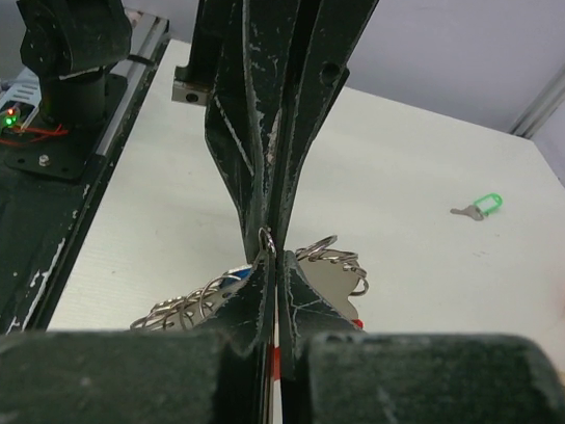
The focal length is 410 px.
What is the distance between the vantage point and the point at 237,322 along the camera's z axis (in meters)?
0.082

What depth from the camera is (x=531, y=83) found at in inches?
29.77

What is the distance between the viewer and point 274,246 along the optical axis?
6.30 inches

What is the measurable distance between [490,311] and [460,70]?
47.9cm

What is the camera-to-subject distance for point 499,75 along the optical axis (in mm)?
744

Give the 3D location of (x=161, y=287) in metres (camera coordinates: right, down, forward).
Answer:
(-0.106, 0.066, 0.354)

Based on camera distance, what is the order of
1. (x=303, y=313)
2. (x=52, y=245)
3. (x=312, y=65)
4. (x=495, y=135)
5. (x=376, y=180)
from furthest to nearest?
(x=495, y=135) → (x=376, y=180) → (x=52, y=245) → (x=312, y=65) → (x=303, y=313)

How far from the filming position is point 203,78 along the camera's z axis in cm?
19.7

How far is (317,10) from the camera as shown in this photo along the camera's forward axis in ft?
0.480

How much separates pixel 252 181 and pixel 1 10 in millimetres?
611

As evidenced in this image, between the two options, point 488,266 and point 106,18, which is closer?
point 106,18

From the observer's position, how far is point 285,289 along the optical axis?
104mm

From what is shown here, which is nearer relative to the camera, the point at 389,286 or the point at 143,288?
the point at 143,288

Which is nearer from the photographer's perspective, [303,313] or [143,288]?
[303,313]

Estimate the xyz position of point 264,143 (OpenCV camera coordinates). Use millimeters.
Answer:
(-7, -26, 155)

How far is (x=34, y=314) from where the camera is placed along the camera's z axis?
0.308m

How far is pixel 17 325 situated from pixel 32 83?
12.37 inches

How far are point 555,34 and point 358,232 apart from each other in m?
0.548

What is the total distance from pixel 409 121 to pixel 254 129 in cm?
59.1

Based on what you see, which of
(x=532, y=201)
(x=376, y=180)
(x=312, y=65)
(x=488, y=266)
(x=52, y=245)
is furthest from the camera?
(x=532, y=201)

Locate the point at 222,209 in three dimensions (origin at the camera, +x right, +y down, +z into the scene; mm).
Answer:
(-64, -3, 435)

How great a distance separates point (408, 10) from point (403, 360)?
2.440 feet

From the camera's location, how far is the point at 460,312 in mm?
435
